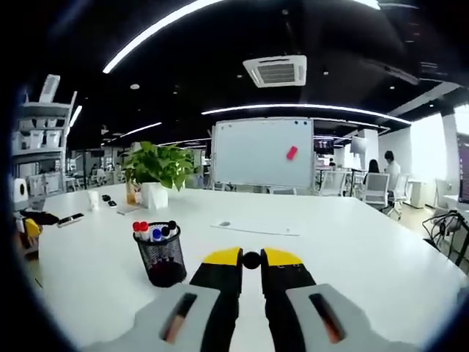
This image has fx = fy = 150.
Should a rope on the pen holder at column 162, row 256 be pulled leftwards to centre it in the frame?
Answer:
No.
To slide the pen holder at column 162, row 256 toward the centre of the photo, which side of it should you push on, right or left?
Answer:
Left.
